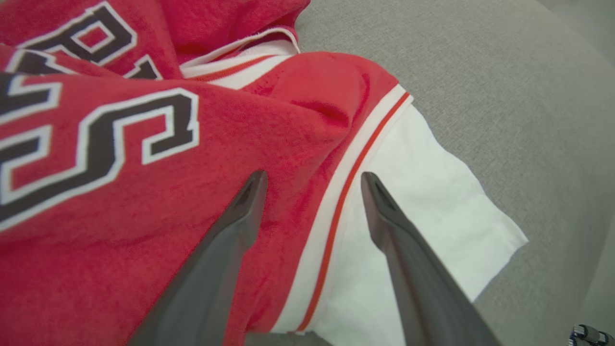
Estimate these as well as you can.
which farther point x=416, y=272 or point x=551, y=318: Point x=551, y=318
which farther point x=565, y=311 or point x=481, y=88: Point x=481, y=88
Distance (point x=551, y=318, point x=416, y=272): 16.9cm
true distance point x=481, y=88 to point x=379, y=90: 11.8cm
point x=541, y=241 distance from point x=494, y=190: 5.1cm
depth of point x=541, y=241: 16.0cm
